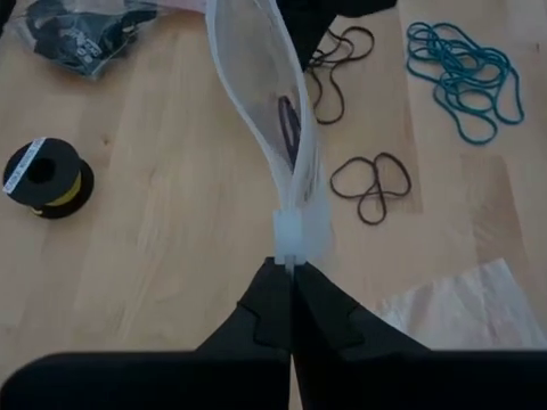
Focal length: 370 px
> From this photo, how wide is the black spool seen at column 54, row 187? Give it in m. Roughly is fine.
0.07 m
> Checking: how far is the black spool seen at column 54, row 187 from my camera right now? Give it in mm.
317 mm
